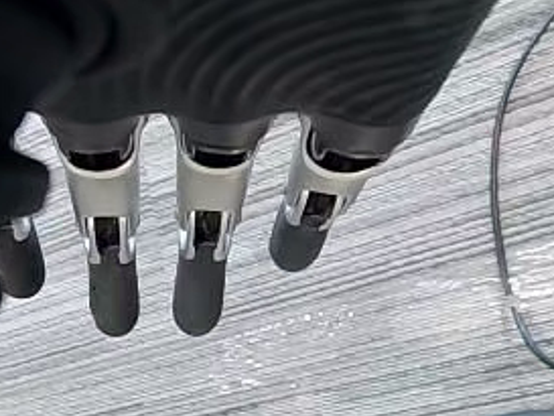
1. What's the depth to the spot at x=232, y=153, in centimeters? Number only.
12.7
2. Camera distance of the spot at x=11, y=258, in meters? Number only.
0.151
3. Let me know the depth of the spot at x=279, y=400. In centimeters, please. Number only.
54.5
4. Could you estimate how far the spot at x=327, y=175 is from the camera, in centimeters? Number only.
13.1
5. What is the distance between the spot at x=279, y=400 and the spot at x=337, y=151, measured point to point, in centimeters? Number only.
46.6
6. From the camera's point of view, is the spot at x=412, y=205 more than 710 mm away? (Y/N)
N.
